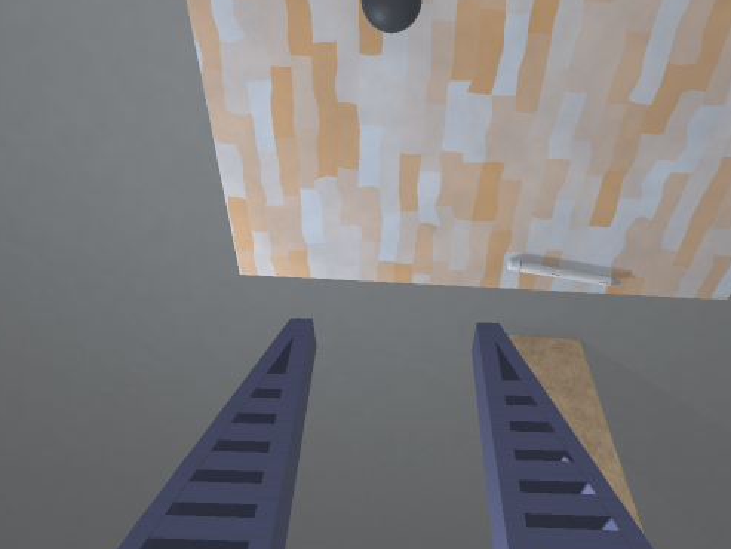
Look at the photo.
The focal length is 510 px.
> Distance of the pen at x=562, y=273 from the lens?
0.511m
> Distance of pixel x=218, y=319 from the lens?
1.914m
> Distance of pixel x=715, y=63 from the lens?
0.379m
